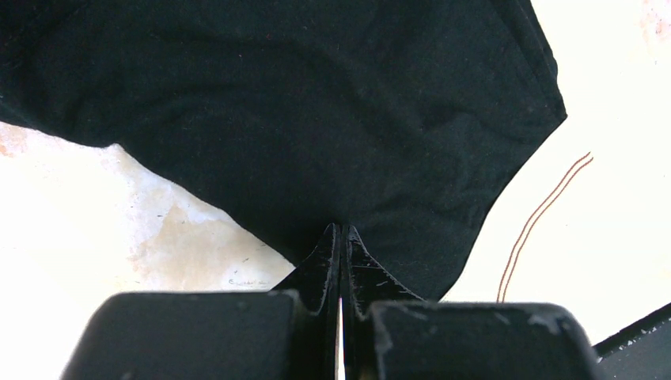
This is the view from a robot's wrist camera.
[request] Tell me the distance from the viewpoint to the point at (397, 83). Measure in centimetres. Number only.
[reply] 15.4
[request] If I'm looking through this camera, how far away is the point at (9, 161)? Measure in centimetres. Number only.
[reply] 11.0
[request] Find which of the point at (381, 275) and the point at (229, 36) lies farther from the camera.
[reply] point at (229, 36)
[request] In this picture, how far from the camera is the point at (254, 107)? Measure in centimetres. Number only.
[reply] 13.2
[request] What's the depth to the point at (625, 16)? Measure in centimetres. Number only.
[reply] 21.3
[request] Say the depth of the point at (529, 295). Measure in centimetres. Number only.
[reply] 21.0
